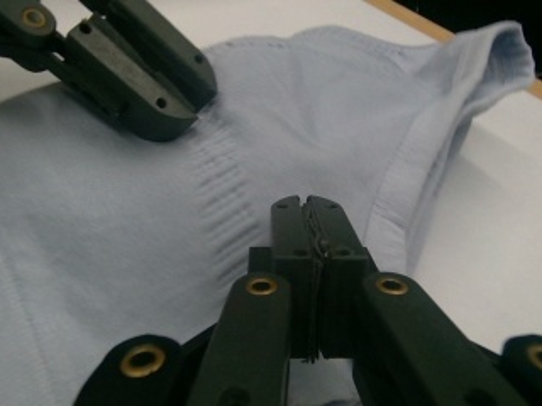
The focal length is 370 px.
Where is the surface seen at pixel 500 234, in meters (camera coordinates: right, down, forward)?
(0.117, 0.016, 0.186)

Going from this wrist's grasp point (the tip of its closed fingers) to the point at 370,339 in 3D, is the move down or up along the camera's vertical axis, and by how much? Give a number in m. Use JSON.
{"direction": "down", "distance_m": 0.018}

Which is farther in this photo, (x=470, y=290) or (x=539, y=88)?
(x=539, y=88)

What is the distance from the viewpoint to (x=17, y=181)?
0.321 feet

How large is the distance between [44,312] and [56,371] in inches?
0.56

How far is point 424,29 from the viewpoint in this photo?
1.305 ft

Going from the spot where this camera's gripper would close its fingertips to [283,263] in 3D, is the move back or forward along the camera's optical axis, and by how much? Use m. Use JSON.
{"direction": "back", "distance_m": 0.038}

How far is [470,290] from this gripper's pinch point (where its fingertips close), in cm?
9.7

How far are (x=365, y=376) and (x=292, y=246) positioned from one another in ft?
0.10

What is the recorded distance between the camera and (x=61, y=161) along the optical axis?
0.341ft

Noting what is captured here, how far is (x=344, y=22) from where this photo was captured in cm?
32.8

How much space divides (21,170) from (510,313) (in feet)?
0.62

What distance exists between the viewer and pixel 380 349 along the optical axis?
0.06 meters

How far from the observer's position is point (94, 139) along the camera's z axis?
11.2cm

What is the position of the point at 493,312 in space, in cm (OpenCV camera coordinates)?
(9.4, 4.6, 15.5)

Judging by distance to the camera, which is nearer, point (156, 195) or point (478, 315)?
point (156, 195)

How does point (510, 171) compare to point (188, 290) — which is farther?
point (510, 171)

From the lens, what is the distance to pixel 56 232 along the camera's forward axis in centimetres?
9.3

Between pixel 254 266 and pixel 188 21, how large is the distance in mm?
257

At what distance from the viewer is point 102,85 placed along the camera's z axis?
11.8 centimetres

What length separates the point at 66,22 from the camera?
9.75 inches

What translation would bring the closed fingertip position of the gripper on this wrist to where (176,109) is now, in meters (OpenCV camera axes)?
(-0.039, -0.037, 0.006)

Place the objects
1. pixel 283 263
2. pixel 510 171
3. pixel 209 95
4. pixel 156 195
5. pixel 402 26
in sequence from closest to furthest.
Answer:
pixel 283 263, pixel 156 195, pixel 209 95, pixel 510 171, pixel 402 26

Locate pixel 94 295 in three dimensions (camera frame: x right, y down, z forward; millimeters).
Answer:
(-42, 22, 88)

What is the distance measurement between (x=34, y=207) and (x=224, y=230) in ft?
0.16

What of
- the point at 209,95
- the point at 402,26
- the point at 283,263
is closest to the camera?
the point at 283,263
